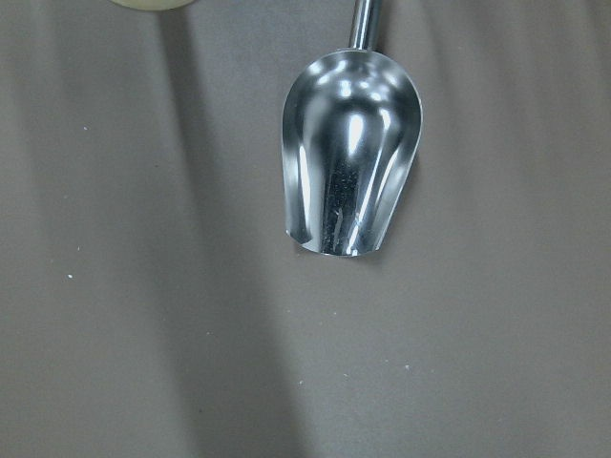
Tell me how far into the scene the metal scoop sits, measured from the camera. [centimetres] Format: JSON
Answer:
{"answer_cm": 31.5}
